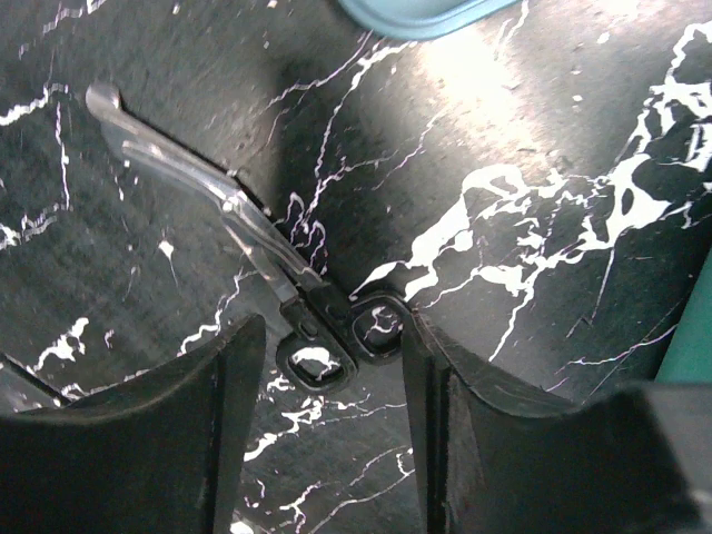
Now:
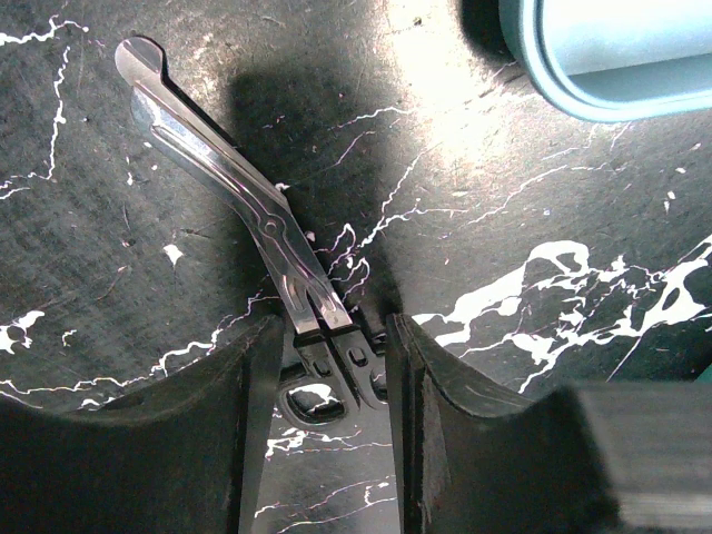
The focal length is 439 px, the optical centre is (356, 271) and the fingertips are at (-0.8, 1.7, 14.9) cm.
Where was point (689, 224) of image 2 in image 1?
[608, 121]
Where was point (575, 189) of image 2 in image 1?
[479, 115]
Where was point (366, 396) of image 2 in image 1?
[360, 353]
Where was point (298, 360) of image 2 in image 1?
[290, 327]
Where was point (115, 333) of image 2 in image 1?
[141, 328]
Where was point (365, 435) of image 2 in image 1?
[376, 398]
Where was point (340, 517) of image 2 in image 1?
[383, 493]
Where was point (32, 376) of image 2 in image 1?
[91, 378]
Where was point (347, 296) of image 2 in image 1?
[314, 259]
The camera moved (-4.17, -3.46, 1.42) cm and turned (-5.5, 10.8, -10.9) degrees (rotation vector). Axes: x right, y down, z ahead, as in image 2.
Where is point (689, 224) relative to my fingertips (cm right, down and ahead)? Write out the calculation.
In image 1: (608, 121)
Lens distortion: small
Without the rotation = (608, 121) rotated by (5.5, -10.8, 10.9) degrees = (539, 129)
Disparity in x = 539 − 689 = -150 px
Pixels from centre = 539 − 356 = 183 px
Depth = (focal length × move right − pixels from centre × move ahead) ÷ disparity = (439 × (-4.17) − 183 × 1.42) ÷ (-150) = (-1830.63 − 259.86) ÷ (-150) = -2090.49 ÷ (-150) = 13.9 cm
Right of the camera ≈ 10.7 cm
Down from the camera ≈ -1.5 cm
Offset = (right, down, depth) − fingertips = (10.7, -1.5, 13.9) − (-0.8, 1.7, 14.9) = (11.5, -3.2, -1.0) cm
Between the fingers? no
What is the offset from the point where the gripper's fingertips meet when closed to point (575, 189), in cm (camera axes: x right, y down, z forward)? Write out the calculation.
In image 1: (479, 115)
Lens distortion: small
Without the rotation = (479, 115) rotated by (5.5, -10.8, 10.9) degrees = (427, 92)
Disparity in x = 427 − 575 = -148 px
Pixels from centre = 427 − 356 = 71 px
Depth = (focal length × move right − pixels from centre × move ahead) ÷ disparity = (439 × (-4.17) − 71 × 1.42) ÷ (-148) = (-1830.63 − 100.82) ÷ (-148) = -1931.45 ÷ (-148) = 13.1 cm
Right of the camera = (x − centre x) × depth ÷ focal length = (575 − 356) × 13.1 ÷ 439 = 6.5 cm
Down from the camera = (y − centre y) × depth ÷ focal length = (189 − 271) × 13.1 ÷ 439 = -2.4 cm
Offset = (right, down, depth) − fingertips = (6.5, -2.4, 13.1) − (-0.8, 1.7, 14.9) = (7.3, -4.1, -1.8) cm
Between the fingers? no
